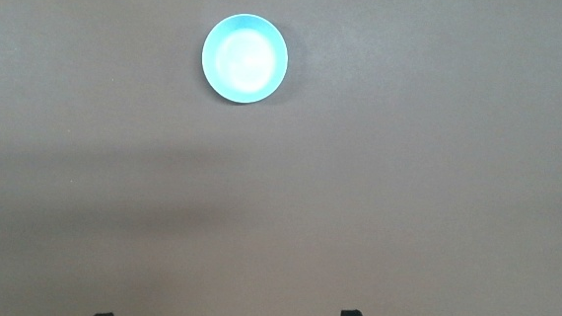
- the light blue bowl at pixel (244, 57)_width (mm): 126
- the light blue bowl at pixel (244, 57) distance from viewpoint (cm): 57.2
